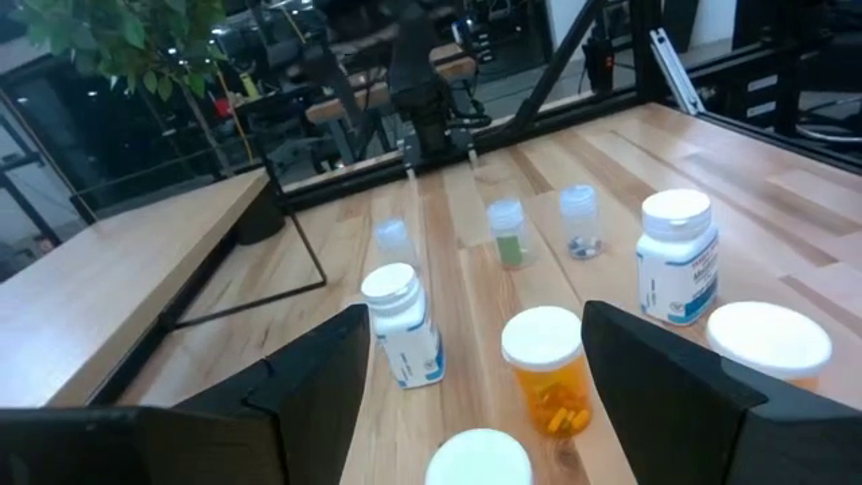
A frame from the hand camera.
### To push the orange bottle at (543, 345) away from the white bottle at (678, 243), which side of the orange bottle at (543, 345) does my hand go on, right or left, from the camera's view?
right

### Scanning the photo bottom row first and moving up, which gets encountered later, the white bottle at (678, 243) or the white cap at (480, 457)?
the white bottle

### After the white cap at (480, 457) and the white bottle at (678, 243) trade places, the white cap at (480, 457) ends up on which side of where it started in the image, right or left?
right

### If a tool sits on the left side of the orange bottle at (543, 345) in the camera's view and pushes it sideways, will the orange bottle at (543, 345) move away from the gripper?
yes

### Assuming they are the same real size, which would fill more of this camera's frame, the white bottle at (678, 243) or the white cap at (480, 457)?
the white cap

